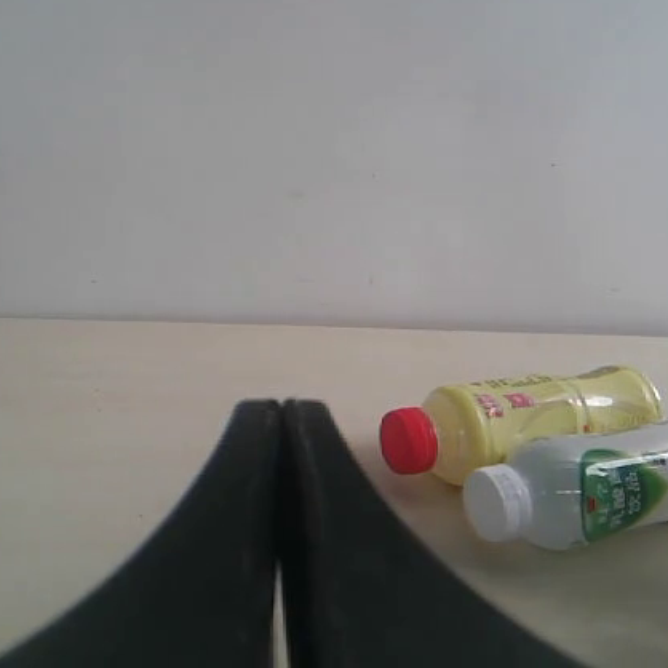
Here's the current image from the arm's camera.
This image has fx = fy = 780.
As seen in the photo, from the gripper the green label is off to the right.
If the green label were picked up and set down at the red cap located at (x=408, y=443), it would have traveled across the image to the left.
In this picture, the yellow bottle located at (x=469, y=427) is positioned, with respect to the green label, to the left.
From the camera's view, relative to the red cap located at (x=408, y=443), the white bottle located at (x=568, y=491) is on the right.
